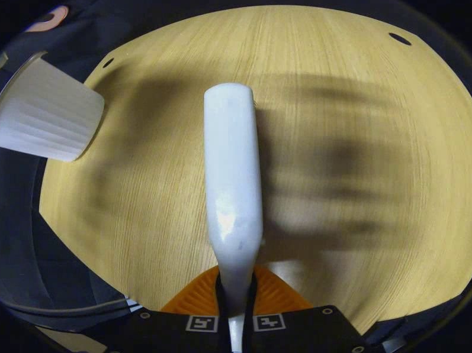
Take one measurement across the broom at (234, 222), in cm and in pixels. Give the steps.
Physical size ≈ 3.0 cm
Edge pixels: (207, 224), (262, 221)
Size in pixels = √((262 - 207)² + (224 - 221)²) = 55 px
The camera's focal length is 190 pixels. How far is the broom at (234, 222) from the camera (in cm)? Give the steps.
Distance = focal length × physical size / size in pixels = 190 × 3.0 / 55 = 10.4 cm
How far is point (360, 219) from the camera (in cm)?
13.0
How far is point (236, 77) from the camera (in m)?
0.186
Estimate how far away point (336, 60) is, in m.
0.153
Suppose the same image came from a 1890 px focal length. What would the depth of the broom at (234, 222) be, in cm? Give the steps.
Distance = focal length × physical size / size in pixels = 1890 × 3.0 / 55 = 103.1 cm
